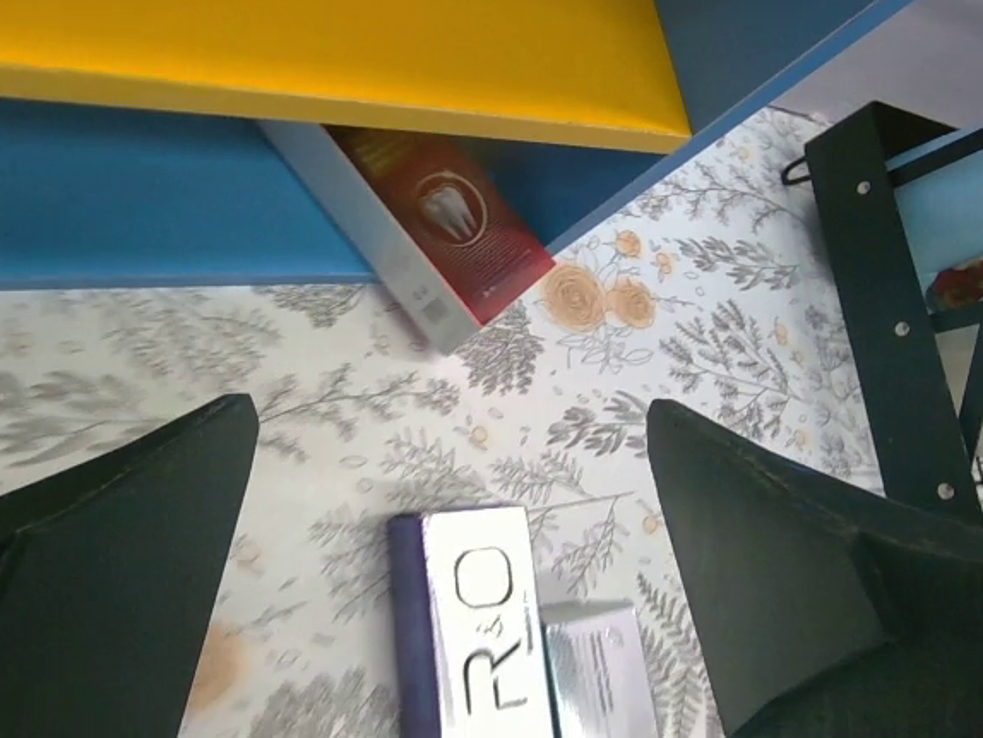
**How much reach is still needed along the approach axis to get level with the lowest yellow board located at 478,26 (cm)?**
12.2

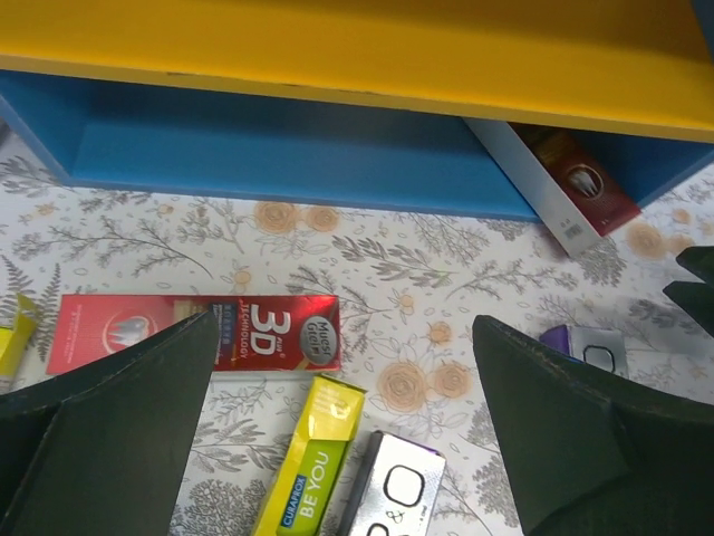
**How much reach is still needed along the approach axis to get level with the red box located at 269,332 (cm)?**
8.4

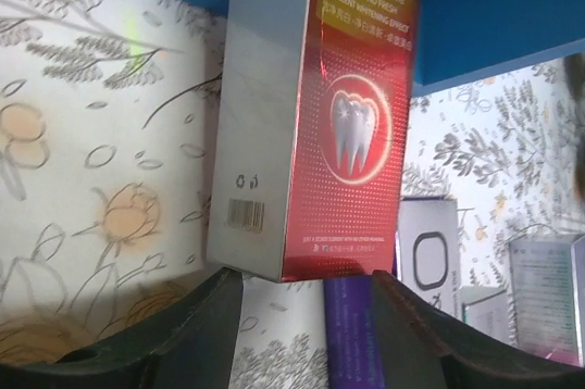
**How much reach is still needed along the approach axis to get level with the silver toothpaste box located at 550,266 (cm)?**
9.1

